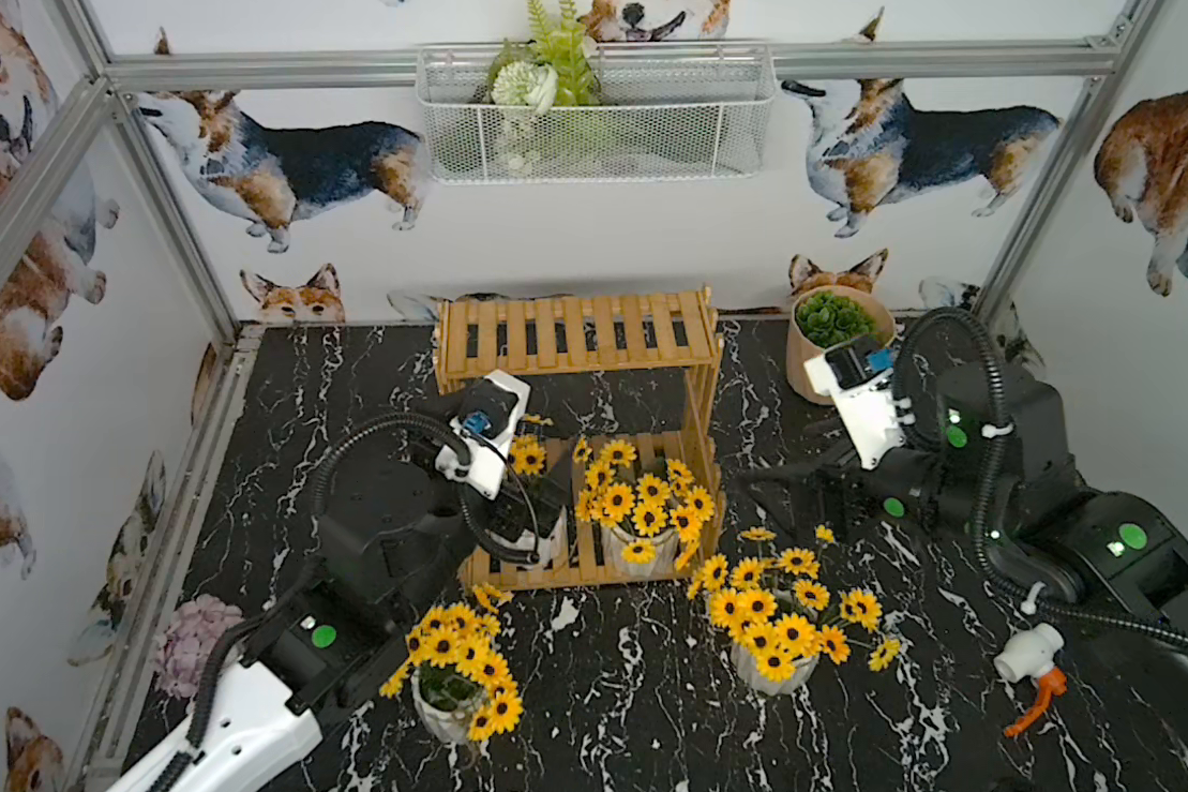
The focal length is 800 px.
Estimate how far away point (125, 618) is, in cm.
98.9
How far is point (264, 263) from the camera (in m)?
1.188
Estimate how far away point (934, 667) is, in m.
0.892
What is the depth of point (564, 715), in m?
0.865
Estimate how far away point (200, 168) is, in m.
1.061
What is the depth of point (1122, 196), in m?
0.983
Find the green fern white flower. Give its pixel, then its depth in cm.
(555, 66), 83.5 cm
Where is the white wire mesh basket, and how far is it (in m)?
(690, 109), 0.860 m
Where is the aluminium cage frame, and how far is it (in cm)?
(32, 191), 78.7 cm
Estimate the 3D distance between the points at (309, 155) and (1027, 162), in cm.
96.5
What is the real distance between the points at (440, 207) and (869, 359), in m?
0.724
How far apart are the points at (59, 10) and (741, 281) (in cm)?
93.2
